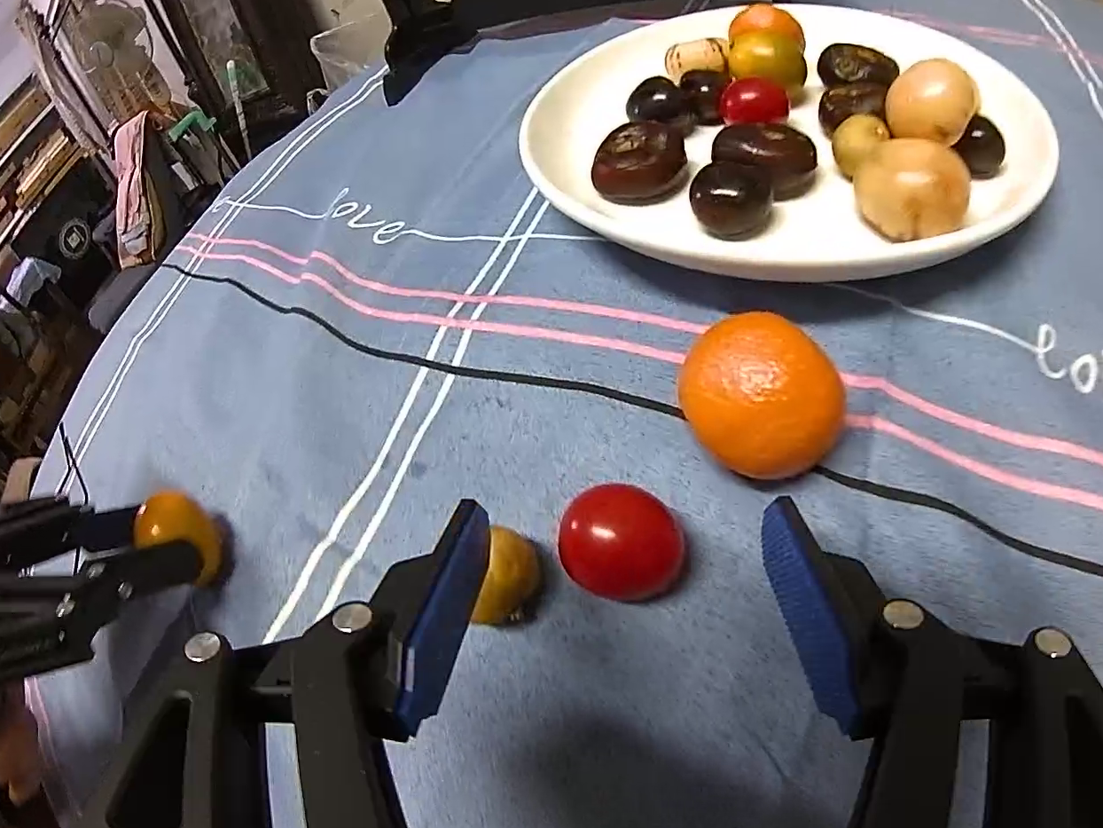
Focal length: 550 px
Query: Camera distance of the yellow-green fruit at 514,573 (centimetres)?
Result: Maybe 13.6 centimetres.
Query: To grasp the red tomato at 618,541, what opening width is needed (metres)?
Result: Roughly 0.032 metres.
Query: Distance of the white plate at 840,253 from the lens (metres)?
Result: Approximately 0.147 metres.
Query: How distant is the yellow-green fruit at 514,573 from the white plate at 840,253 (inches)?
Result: I'd say 5.0 inches.
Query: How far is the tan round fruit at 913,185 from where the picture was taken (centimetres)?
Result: I'd say 16.1 centimetres.
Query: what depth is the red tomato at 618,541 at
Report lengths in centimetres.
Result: It's roughly 12.7 centimetres from the lens.
